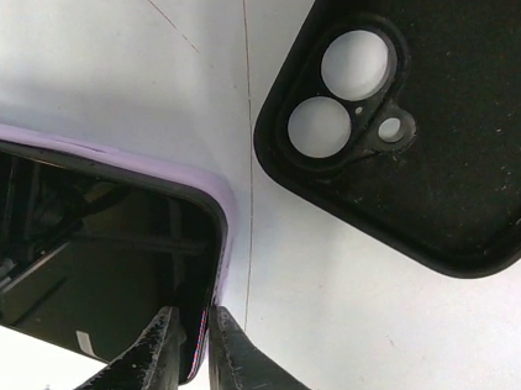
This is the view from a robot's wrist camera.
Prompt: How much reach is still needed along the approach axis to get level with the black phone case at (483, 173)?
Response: I'd say 10 mm.

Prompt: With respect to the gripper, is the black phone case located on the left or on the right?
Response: From what I can see, right.

